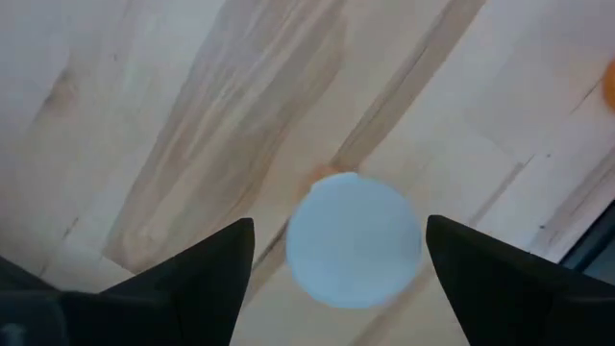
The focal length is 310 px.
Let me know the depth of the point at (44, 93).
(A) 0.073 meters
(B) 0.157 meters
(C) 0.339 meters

B

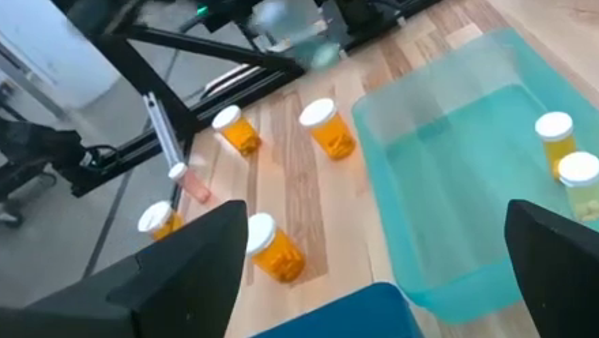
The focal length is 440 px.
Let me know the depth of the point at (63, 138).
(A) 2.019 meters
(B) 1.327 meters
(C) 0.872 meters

C

